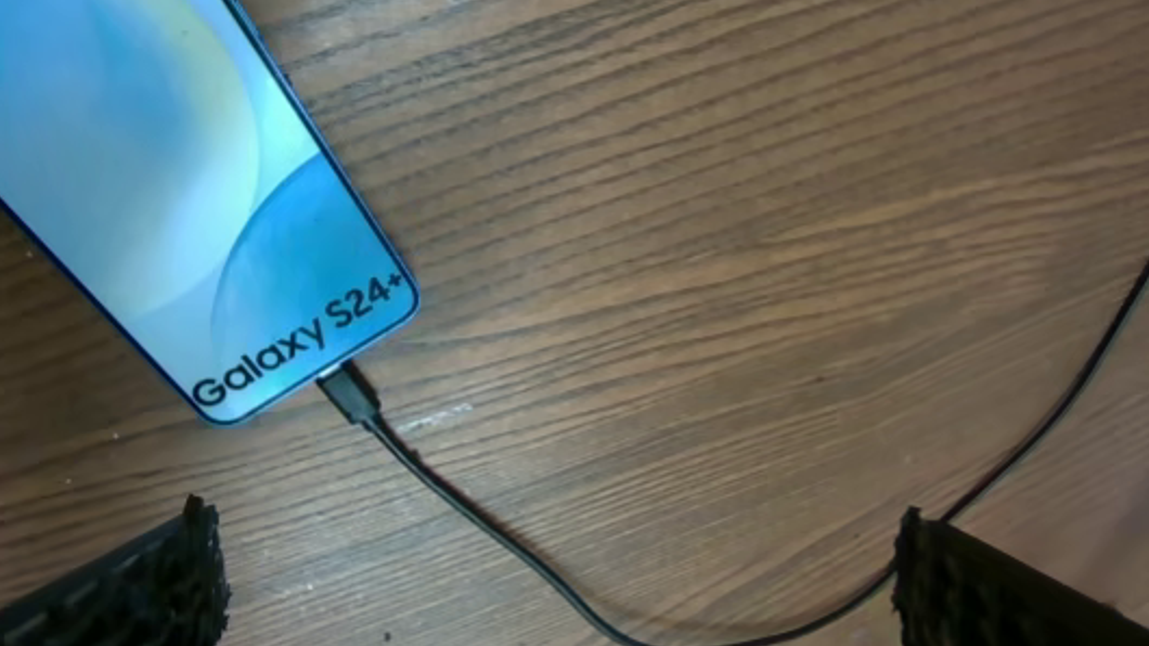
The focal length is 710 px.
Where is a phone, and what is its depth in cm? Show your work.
Position in the image: (66, 46)
Endpoints: (0, 203), (256, 39)
Size in pixels = √((256 - 0)² + (203 - 39)²) = 304 px
Actual size ≈ 7.4 cm
Depth = focal length · actual size / size in pixels = 710 · 7.4 / 304 = 17.3 cm
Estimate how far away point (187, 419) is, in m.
0.215
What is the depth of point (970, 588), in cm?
7.8
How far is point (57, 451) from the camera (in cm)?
20.4
